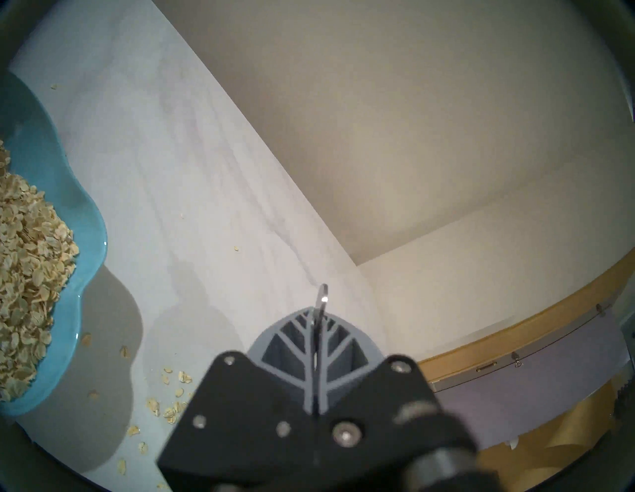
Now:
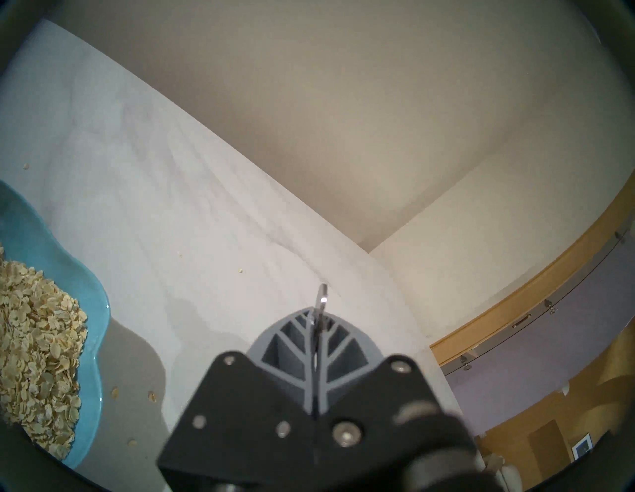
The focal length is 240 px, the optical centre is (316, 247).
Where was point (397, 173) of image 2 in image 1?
[404, 196]
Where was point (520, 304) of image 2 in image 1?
[489, 350]
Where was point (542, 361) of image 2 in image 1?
[498, 410]
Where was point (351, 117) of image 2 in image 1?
[375, 131]
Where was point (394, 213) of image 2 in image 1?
[391, 234]
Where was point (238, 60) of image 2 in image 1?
[281, 47]
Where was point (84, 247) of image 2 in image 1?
[91, 182]
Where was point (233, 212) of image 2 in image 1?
[242, 191]
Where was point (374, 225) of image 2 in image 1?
[369, 240]
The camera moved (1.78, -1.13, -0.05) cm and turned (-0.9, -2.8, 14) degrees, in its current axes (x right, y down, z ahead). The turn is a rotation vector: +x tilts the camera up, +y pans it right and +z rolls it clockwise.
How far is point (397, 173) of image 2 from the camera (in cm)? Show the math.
In image 1: (404, 196)
Lens distortion: small
With the camera's turn undone = (404, 196) rotated by (0.9, 2.8, -14) degrees = (402, 169)
Shift in x = 402 − 397 = 5 px, too small to triangulate
Estimated depth ≈ 106.6 cm
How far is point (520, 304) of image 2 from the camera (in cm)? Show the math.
In image 1: (489, 350)
Lens distortion: too large to triangulate
Estimated depth ≈ 98.7 cm
